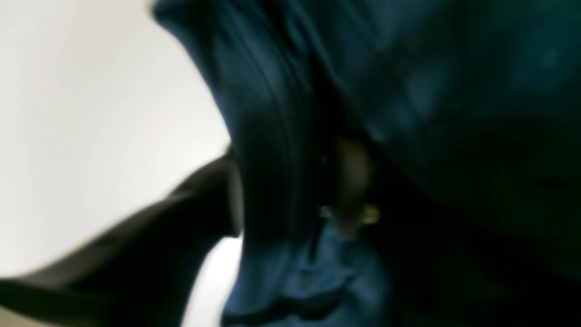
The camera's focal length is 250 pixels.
The range from the camera to the spot at pixel (99, 156) is 13cm.
The spot at pixel (96, 93) appears at a camera distance of 12cm.
The Euclidean distance from the spot at pixel (96, 93) to the spot at pixel (116, 193) measures 5cm.
Going straight from the spot at pixel (43, 236) to the spot at pixel (99, 151) covers 7cm.
The picture puts the spot at pixel (43, 236) at a depth of 15cm.
Looking through the camera, the spot at pixel (116, 193) is about 13cm away.
